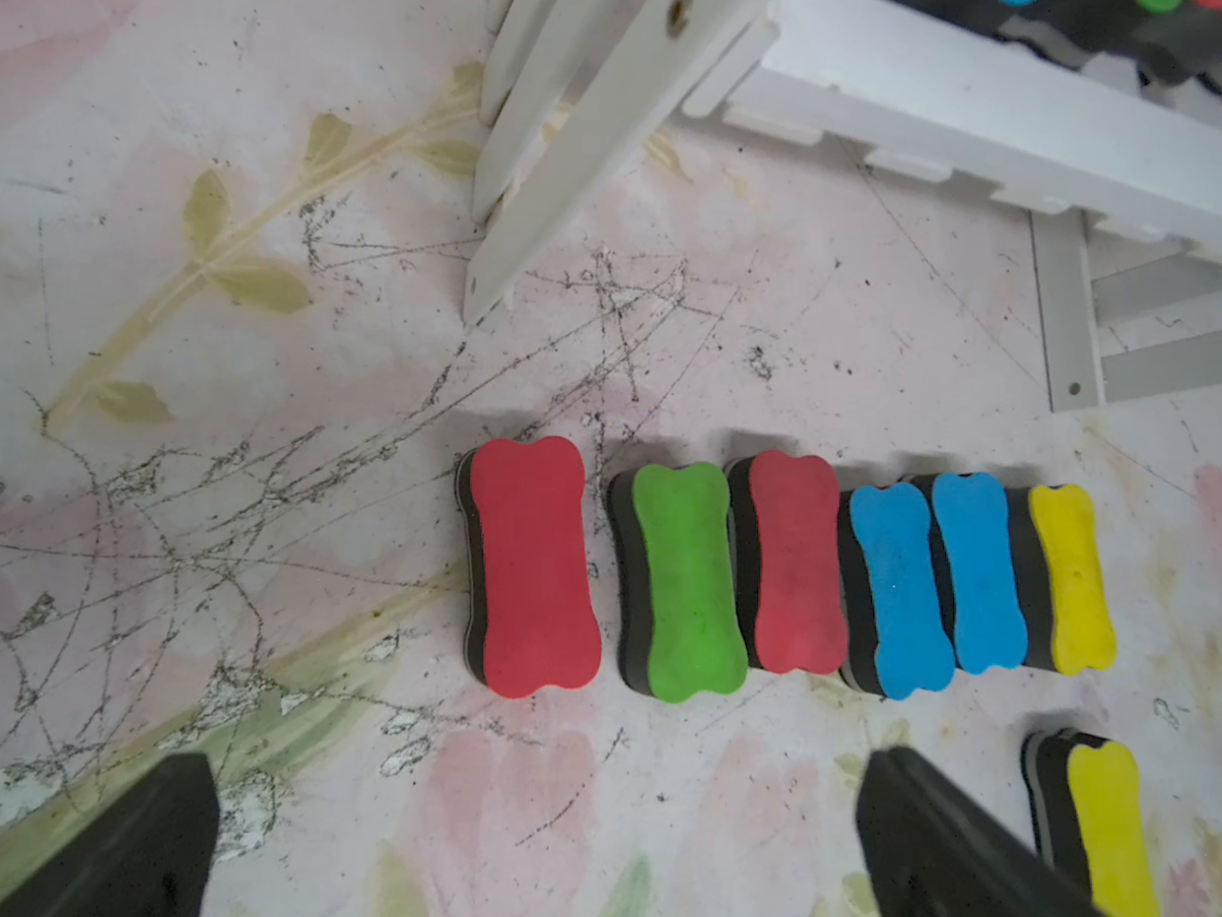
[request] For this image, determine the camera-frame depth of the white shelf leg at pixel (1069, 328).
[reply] 32.1 centimeters or so.
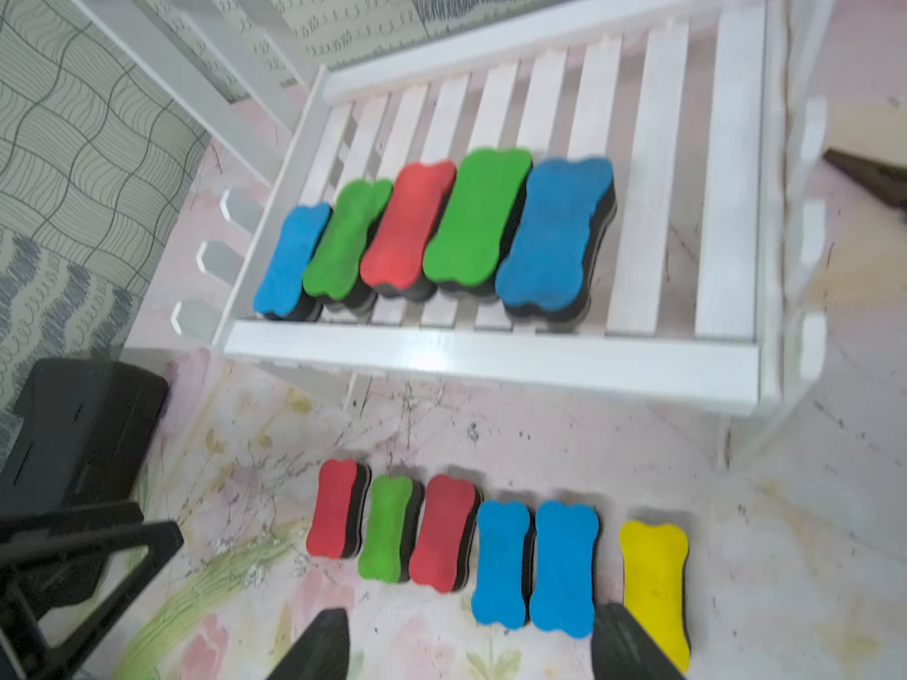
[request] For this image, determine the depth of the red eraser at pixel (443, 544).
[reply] 30.0 centimeters or so.
